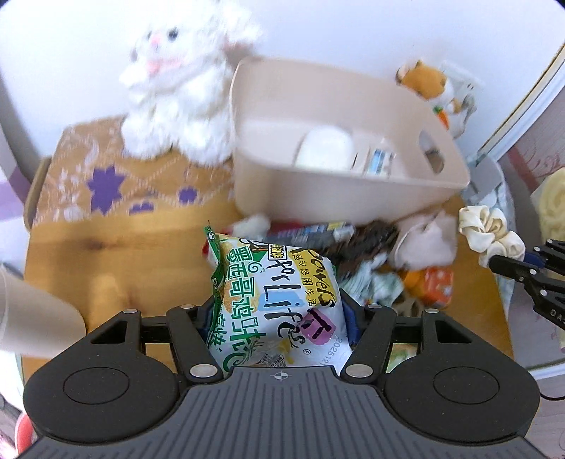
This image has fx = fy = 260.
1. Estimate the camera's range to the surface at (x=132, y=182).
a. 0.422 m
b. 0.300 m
b
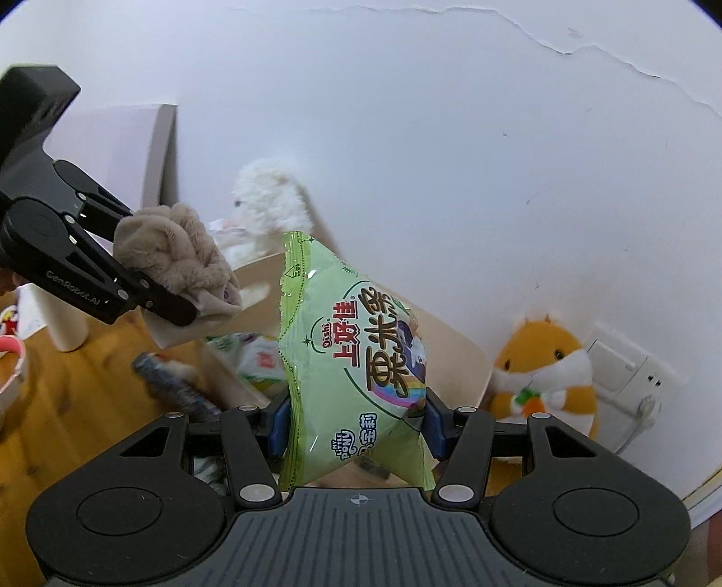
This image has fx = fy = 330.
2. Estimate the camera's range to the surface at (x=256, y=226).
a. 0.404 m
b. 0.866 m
a
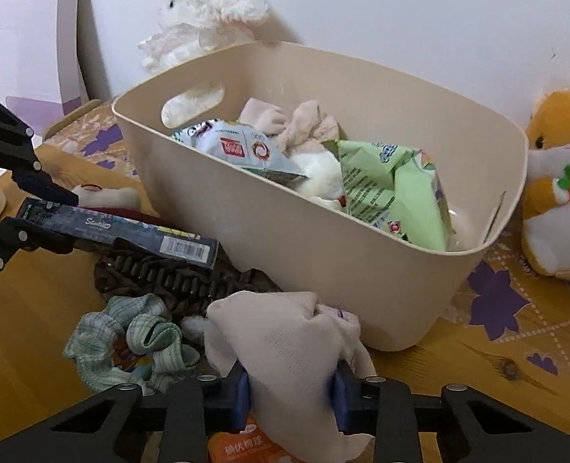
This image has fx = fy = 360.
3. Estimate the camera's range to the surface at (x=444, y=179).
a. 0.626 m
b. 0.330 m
b
